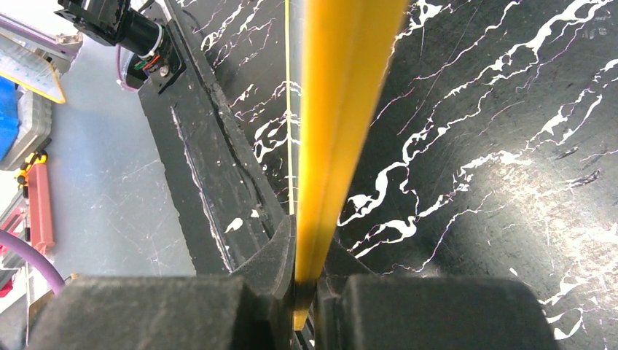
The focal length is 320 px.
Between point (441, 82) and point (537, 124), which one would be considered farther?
point (441, 82)

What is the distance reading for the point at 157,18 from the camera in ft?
1.82

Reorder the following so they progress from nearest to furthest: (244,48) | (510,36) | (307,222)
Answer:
(307,222) < (510,36) < (244,48)

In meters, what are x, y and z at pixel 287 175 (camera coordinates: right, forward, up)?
(-0.025, 0.356, 0.003)

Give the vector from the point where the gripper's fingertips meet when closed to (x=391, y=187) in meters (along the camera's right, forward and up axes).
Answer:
(0.078, 0.142, 0.011)

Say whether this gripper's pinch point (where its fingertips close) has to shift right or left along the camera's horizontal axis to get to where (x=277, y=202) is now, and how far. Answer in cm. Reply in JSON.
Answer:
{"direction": "left", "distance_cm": 3.4}

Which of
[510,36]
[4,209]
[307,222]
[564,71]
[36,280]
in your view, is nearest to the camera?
[307,222]

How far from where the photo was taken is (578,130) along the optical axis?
227 millimetres

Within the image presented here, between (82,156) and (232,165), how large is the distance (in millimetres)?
420

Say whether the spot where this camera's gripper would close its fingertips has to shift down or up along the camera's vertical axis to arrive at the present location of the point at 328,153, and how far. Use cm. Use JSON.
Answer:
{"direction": "up", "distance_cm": 2.3}

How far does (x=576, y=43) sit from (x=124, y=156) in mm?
610

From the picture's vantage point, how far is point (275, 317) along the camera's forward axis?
49 mm

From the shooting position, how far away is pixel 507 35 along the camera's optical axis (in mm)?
264

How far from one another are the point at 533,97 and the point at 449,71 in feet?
0.23

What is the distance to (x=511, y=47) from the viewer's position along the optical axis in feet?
0.85

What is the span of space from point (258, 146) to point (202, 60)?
0.20m

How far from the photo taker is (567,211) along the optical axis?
0.22 m

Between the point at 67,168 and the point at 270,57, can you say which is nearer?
the point at 270,57

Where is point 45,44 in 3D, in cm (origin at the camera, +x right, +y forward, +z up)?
(-61.9, 73.3, 31.3)

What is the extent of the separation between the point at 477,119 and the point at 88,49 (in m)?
0.81

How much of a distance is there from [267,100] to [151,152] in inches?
9.16

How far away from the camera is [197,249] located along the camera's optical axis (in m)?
0.41

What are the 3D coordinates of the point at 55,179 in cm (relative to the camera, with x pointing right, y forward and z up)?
(-54.9, 67.4, -0.2)

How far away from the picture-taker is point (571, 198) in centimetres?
22.2

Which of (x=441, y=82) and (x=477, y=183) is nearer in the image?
(x=477, y=183)

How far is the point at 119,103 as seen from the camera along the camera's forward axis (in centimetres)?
58.5

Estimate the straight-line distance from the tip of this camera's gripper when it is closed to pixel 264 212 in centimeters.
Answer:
22.2
